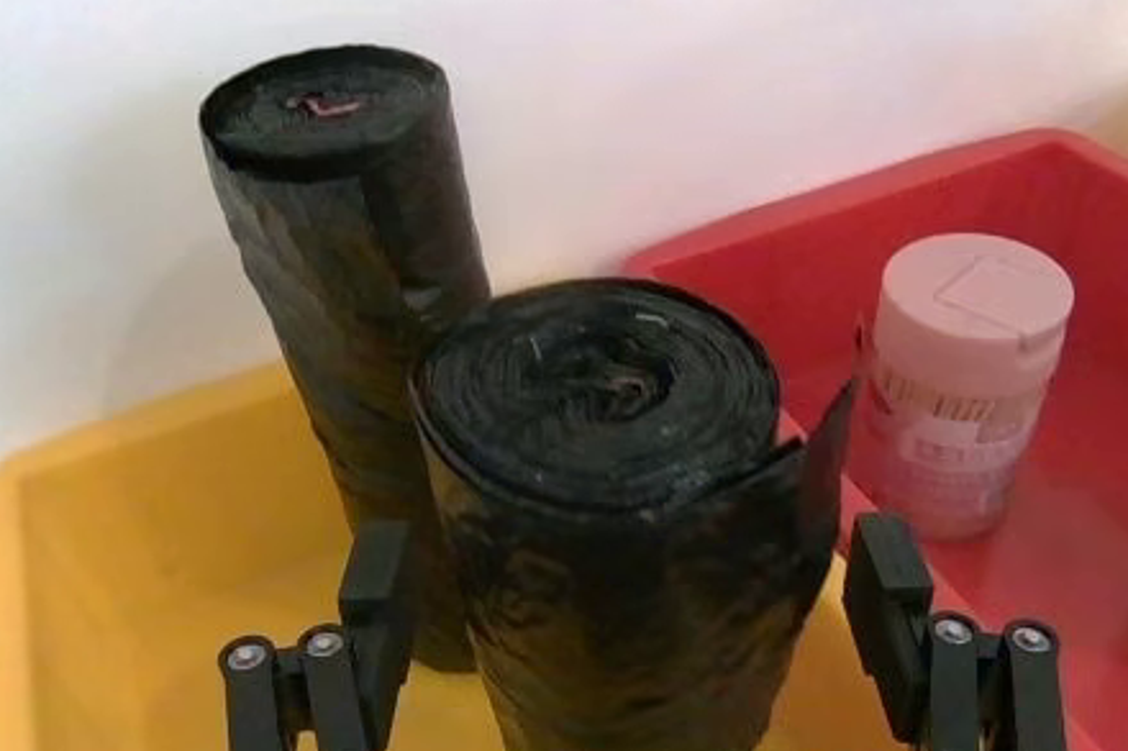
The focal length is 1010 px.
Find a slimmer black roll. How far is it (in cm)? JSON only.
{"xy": [337, 231], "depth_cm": 18.2}
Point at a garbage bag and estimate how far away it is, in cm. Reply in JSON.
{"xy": [606, 437], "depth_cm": 12.0}
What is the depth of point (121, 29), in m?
0.224
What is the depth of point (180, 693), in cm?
29.8
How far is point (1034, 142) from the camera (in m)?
0.365
